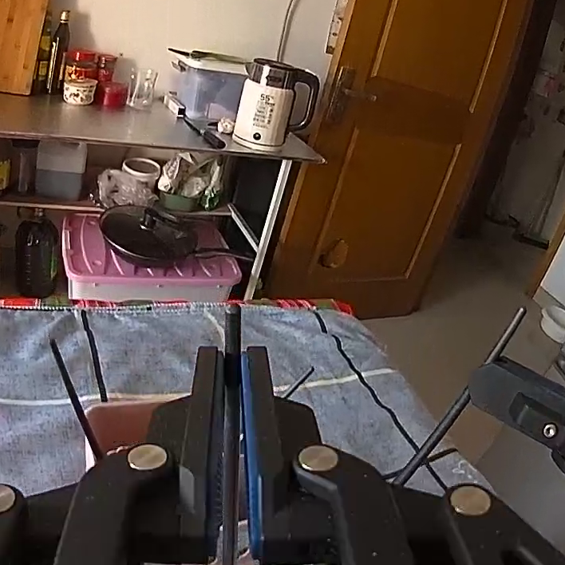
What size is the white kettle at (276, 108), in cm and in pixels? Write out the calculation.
True size: about 23.3 cm
Opposite edges: (268, 147), (286, 64)
Apparent size = sqrt((286 - 268)^2 + (147 - 64)^2) = 85 px
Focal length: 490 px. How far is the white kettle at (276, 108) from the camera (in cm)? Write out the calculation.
Depth = focal length * true size / apparent size = 490 * 23.3 / 85 = 134.3 cm
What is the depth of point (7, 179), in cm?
143.5
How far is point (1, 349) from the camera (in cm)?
50.8
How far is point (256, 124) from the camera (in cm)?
131.2
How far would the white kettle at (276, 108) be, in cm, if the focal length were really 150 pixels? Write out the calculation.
Depth = focal length * true size / apparent size = 150 * 23.3 / 85 = 41.1 cm
